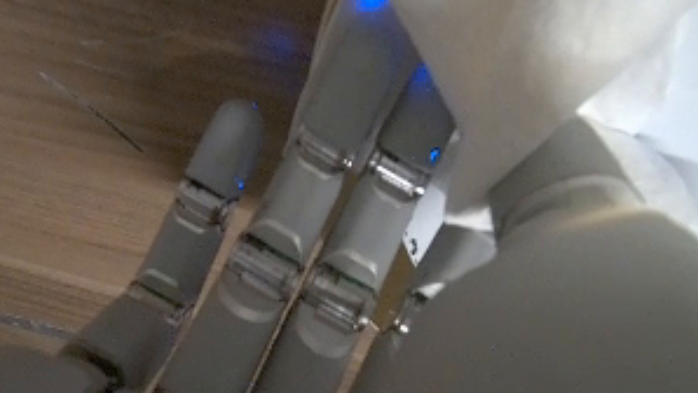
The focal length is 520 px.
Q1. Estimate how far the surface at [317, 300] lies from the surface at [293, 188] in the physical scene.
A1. ~2.1 cm.

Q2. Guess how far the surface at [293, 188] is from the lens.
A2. ~10.4 cm.

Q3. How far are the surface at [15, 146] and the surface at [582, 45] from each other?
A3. ~15.0 cm.

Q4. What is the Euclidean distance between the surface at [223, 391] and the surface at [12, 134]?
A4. ~10.8 cm.

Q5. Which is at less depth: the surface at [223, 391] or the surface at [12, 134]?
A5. The surface at [223, 391].

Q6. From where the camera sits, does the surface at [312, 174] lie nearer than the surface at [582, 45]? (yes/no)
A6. No.

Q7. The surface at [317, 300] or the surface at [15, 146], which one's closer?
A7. The surface at [317, 300].

